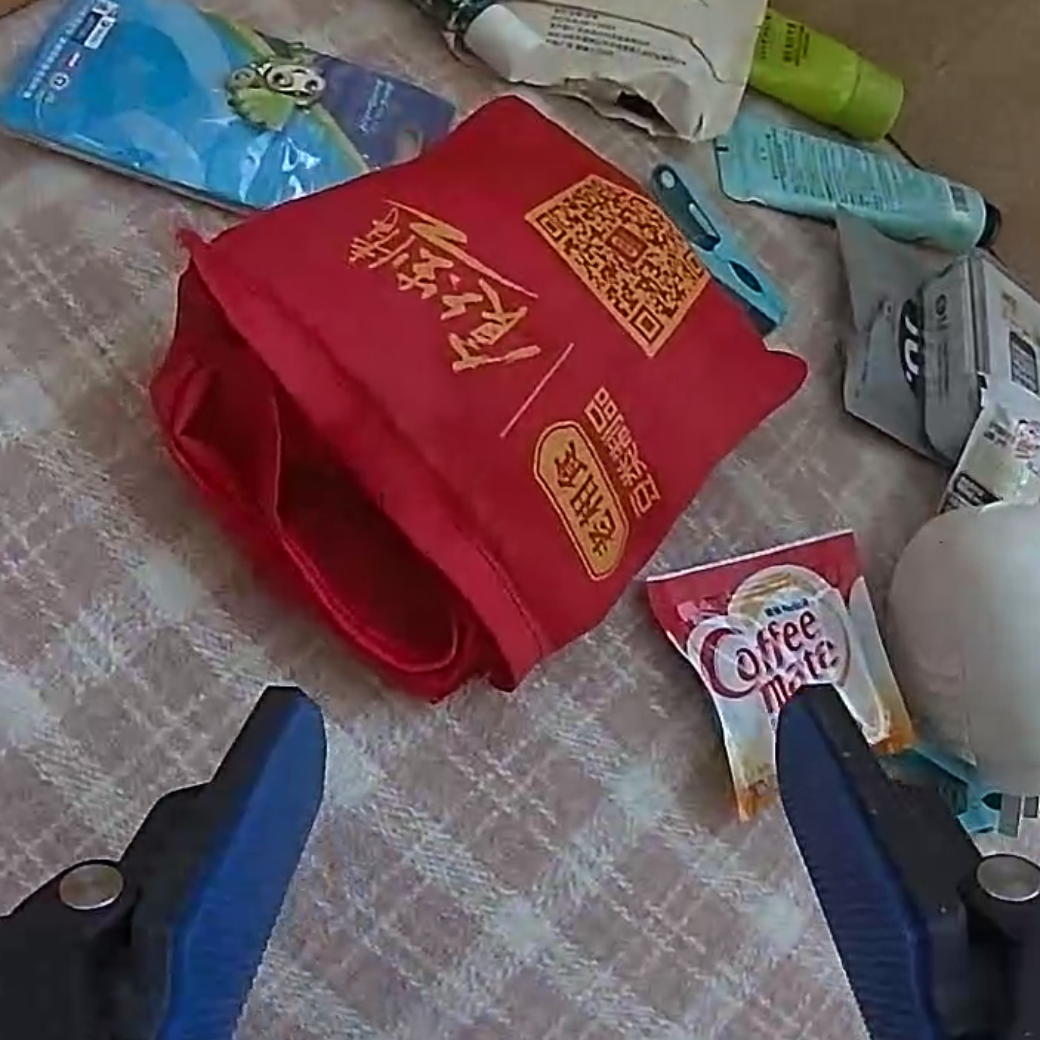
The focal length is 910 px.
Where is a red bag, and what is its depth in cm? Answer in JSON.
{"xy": [450, 389], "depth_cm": 15.3}
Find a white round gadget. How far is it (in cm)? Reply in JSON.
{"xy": [1000, 596], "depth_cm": 18.6}
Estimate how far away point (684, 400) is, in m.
0.178
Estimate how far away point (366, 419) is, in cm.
14.7
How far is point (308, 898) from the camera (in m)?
0.149
